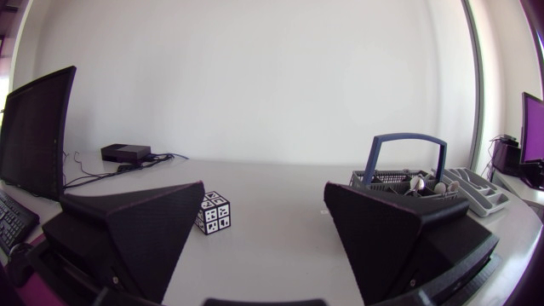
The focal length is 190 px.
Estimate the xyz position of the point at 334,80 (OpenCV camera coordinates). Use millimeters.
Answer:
(267, -299, 738)

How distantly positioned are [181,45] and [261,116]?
1.570 ft

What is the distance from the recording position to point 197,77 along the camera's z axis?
720mm

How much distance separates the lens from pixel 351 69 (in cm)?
72.6

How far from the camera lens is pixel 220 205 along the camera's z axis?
0.35 metres

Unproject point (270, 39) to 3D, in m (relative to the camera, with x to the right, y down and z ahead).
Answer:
(-0.003, -0.457, 0.687)

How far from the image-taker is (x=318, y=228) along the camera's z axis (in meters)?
0.39

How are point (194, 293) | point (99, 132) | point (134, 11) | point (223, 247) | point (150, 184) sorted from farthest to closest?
point (99, 132) > point (134, 11) > point (150, 184) > point (223, 247) > point (194, 293)

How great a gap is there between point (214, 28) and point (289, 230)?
79.0cm

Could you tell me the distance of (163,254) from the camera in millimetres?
66

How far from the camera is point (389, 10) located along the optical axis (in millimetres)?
637

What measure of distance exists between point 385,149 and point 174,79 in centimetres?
102.4

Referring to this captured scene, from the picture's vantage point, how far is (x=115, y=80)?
0.69 m

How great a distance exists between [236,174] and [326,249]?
1.423ft

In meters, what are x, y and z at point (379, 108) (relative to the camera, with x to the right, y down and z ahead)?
(0.495, -0.194, 0.773)

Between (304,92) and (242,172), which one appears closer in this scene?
(242,172)

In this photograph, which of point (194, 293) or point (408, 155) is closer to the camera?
point (194, 293)

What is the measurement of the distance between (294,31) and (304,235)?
735mm

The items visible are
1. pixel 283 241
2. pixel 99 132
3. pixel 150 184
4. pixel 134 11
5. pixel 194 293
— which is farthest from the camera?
pixel 99 132

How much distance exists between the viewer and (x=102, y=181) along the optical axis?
0.46m

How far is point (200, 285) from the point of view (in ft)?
0.72

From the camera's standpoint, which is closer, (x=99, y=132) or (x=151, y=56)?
(x=151, y=56)

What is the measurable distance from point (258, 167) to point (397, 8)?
3.524 ft
